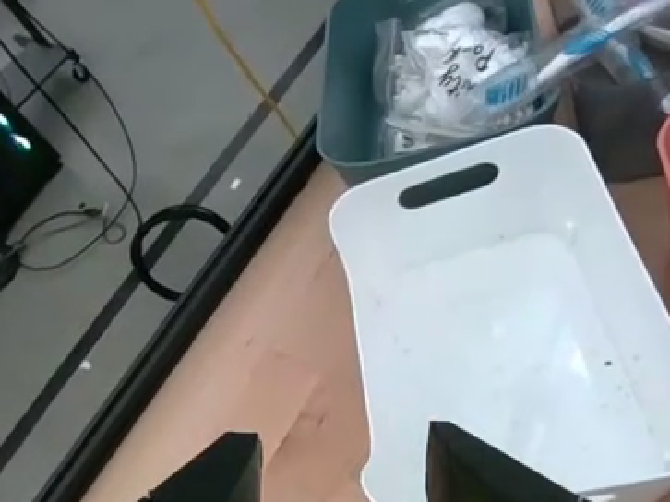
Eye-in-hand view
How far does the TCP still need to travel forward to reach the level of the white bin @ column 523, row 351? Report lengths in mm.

219 mm

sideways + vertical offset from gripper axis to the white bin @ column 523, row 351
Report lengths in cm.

Right: 12.4 cm / down: 6.7 cm

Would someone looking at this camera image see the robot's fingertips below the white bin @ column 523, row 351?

Yes

